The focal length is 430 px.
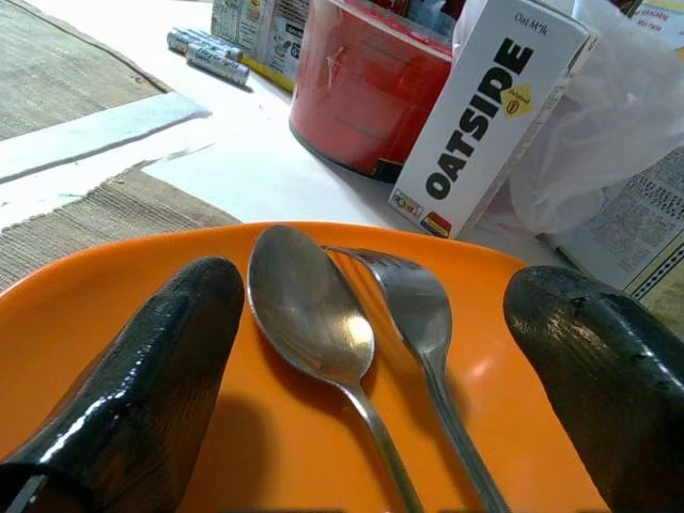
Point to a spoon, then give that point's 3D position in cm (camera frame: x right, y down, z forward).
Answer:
[309,309], at (-0.9, 1.8, 13.0)

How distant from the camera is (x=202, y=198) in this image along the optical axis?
7.10 inches

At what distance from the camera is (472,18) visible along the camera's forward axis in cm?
19.2

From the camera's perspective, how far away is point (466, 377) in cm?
14.0

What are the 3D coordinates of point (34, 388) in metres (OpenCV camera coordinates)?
(-0.062, 0.028, 0.088)

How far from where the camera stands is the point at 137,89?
9.34 inches

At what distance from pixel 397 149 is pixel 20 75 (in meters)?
0.188

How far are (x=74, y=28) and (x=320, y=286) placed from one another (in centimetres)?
25.2

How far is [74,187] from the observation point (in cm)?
15.4

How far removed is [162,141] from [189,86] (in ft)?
0.287

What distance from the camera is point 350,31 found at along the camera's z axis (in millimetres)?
222

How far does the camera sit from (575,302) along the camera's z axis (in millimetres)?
77

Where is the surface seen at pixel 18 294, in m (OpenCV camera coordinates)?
(-0.071, 0.010, 0.096)

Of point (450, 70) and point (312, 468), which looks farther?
point (450, 70)

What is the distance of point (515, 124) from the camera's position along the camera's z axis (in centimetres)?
19.0

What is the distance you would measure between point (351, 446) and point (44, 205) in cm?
12.2

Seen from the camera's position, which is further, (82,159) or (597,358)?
(82,159)

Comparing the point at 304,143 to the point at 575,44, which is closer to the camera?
the point at 575,44
